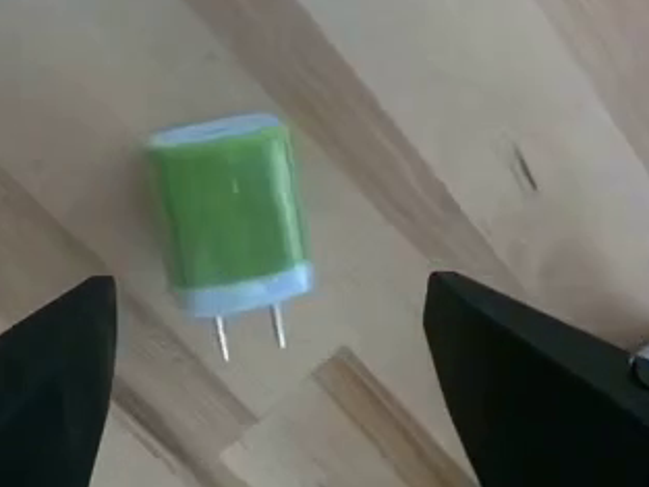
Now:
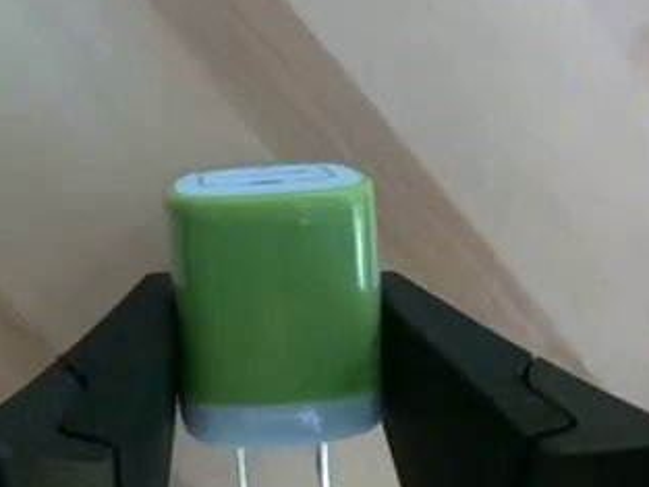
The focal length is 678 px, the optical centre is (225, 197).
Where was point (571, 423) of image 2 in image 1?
on the gripper
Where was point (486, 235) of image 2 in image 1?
[371, 86]
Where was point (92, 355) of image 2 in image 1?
on the gripper
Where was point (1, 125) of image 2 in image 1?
out of view
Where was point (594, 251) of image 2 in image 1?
[458, 100]
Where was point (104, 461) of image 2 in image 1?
on the gripper
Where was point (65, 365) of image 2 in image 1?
on the gripper
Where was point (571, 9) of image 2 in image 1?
out of view
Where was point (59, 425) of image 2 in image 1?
on the gripper
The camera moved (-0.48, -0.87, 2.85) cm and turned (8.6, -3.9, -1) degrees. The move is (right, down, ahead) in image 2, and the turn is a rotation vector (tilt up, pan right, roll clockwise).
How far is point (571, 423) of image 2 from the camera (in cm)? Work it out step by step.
Same point in image 1: it moves with the camera, so can't triangulate
Depth ≈ 6.0 cm
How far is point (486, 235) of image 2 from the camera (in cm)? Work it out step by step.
Same point in image 1: (371, 86)
Lens distortion: small
With the camera's turn undone = (371, 86) rotated by (-8.6, 3.9, 1) degrees = (419, 191)
Shift in x = 419 − 486 = -67 px
Pixels from centre = 419 − 225 = 194 px
Depth = (focal length × move right − pixels from centre × move ahead) ÷ shift = (678 × (-0.48) − 194 × 2.85) ÷ (-67) = (-325.44 − 552.9) ÷ (-67) = -878.34 ÷ (-67) = 13.1 cm
